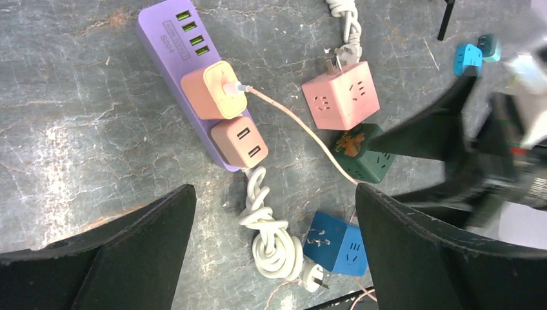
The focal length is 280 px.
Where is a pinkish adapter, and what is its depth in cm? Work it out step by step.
Pixel: (239, 142)
Edge pixels: (225, 120), (256, 164)
Apparent span = √((256 − 225)² + (164 − 120)²) = 54 px
Real span ≈ 4.4 cm
Distance = focal length × real span / apparent span = 280 × 4.4 / 54 = 22.8 cm
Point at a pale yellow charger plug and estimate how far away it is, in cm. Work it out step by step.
Pixel: (208, 95)
Edge pixels: (203, 68), (225, 119)
Apparent span = √((225 − 203)² + (119 − 68)²) = 56 px
Real span ≈ 4.0 cm
Distance = focal length × real span / apparent span = 280 × 4.0 / 56 = 20.0 cm
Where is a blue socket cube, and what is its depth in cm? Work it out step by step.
Pixel: (336, 241)
Edge pixels: (329, 271), (347, 223)
Apparent span = √((347 − 329)² + (271 − 223)²) = 51 px
Real span ≈ 6.0 cm
Distance = focal length × real span / apparent span = 280 × 6.0 / 51 = 32.9 cm
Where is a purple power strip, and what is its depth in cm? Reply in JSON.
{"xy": [169, 35], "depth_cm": 23.1}
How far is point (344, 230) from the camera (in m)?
0.328
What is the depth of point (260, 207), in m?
0.287
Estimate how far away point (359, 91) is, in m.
0.309
